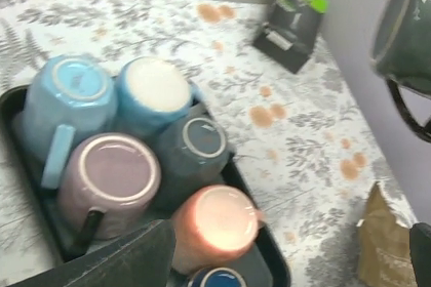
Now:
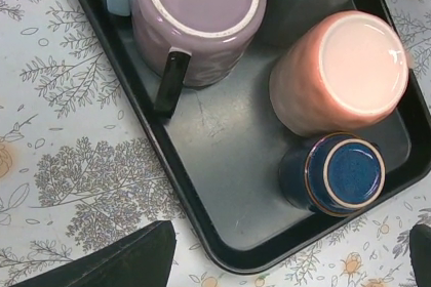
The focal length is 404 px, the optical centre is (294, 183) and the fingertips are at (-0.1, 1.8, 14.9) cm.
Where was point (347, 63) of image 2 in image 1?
[215, 216]
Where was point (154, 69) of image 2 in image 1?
[72, 227]
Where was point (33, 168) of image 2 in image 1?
out of view
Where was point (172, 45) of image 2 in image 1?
[92, 206]
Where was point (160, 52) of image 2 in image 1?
[81, 212]
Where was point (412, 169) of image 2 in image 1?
out of view
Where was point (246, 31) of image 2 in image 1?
[145, 196]
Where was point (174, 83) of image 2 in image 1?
[88, 235]
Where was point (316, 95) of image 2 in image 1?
[194, 239]
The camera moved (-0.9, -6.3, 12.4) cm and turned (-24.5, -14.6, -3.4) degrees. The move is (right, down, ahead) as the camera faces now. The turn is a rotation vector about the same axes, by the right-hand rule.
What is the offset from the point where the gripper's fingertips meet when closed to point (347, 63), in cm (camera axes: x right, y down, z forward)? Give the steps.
Match in image 1: (215, 216)
Lens distortion: small, but the parallax is too slight for a reliable depth
Depth by eye ≈ 27.8 cm
Right of the camera = (x − centre x) × depth / focal length = (347 − 294) × 27.8 / 404 = 3.6 cm
Down from the camera = (y − centre y) × depth / focal length = (63 − 183) × 27.8 / 404 = -8.3 cm
Offset = (right, down, depth) − fingertips = (3.6, -8.3, 27.8) − (-0.1, 1.8, 14.9) = (3.7, -10.1, 12.9) cm
Between the fingers? no
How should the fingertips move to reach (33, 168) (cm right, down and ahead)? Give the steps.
Match in image 1: out of view, so can't triangulate
Depth by eye ≈ 28.9 cm
Right of the camera ≈ -19.0 cm
Down from the camera ≈ -1.1 cm
Offset = (right, down, depth) − fingertips = (-19.0, -1.1, 28.9) − (-0.1, 1.8, 14.9) = (-18.9, -2.9, 14.0) cm
Between the fingers? no
